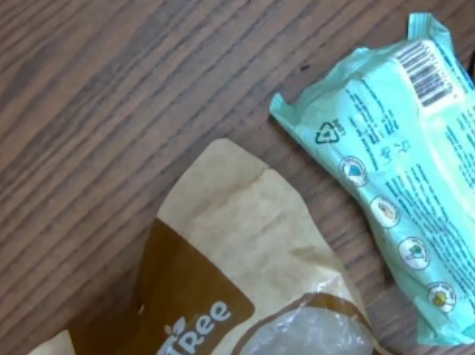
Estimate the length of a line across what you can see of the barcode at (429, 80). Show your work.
Real size ≈ 2.5 cm
Endpoints: (411, 45), (440, 100)
Size in pixels = √((440 - 411)² + (100 - 45)²) = 62 px
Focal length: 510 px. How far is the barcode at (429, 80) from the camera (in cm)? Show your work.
Depth = focal length · real size / size in pixels = 510 · 2.5 / 62 = 20.6 cm
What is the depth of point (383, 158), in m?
0.196
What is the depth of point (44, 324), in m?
0.228
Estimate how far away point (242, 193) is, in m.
0.201
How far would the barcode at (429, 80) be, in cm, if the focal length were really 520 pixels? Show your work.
Depth = focal length · real size / size in pixels = 520 · 2.5 / 62 = 21.0 cm
